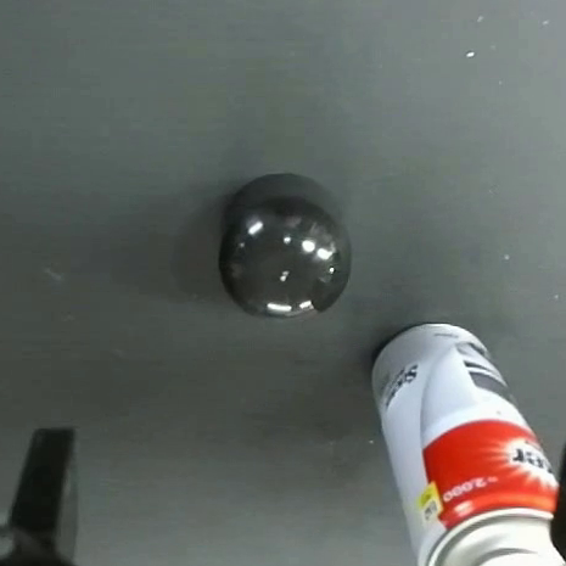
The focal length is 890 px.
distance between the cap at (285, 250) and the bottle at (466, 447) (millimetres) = 99
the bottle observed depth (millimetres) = 302
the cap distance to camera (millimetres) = 341
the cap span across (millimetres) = 50
